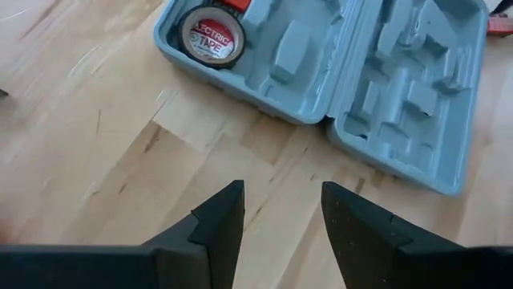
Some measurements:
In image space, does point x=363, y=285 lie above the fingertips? No.
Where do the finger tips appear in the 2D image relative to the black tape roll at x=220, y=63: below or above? In the 2D image, the finger tips are below the black tape roll at x=220, y=63.
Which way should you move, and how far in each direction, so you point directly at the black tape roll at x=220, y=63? Just 3.5 centimetres to the left and 4.9 centimetres up.
